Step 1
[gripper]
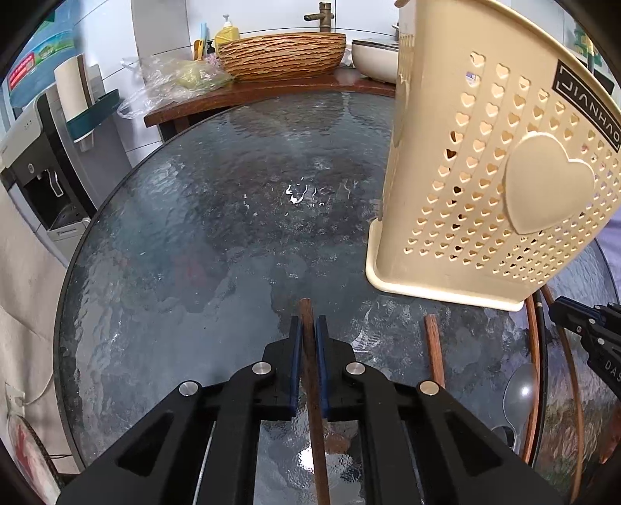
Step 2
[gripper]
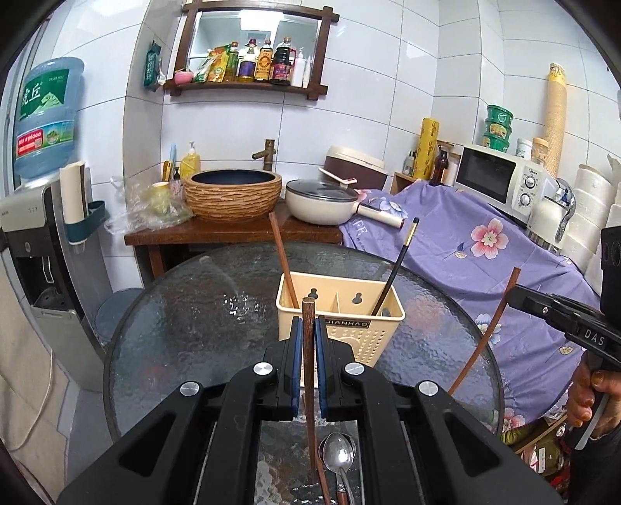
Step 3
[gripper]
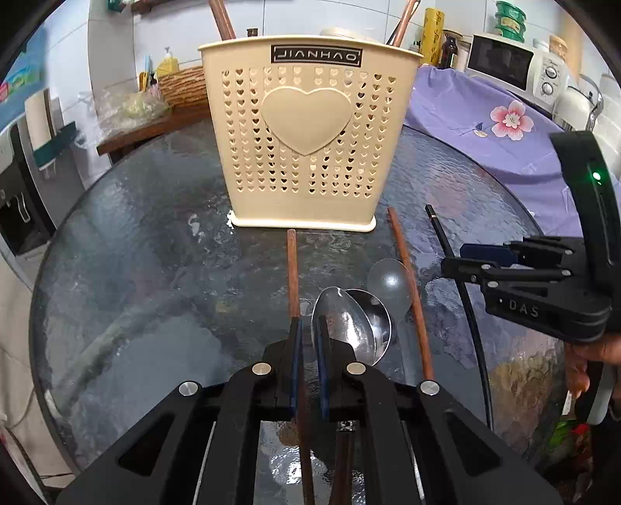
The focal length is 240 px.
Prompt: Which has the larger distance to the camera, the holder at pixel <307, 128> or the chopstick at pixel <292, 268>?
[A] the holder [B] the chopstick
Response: [B] the chopstick

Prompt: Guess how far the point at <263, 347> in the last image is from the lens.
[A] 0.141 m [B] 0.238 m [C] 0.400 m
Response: [A] 0.141 m

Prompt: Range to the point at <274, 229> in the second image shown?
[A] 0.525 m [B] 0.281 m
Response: [B] 0.281 m

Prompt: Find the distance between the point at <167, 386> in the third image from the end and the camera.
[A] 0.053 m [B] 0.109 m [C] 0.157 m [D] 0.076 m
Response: [B] 0.109 m

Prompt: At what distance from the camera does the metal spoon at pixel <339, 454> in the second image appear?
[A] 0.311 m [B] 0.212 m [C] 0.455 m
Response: [B] 0.212 m

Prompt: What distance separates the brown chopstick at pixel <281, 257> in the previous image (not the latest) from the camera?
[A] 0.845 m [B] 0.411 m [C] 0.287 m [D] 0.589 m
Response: [C] 0.287 m

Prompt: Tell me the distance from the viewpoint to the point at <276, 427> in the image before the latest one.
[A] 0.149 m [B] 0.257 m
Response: [B] 0.257 m

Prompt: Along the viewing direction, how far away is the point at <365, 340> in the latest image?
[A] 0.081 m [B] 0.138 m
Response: [B] 0.138 m

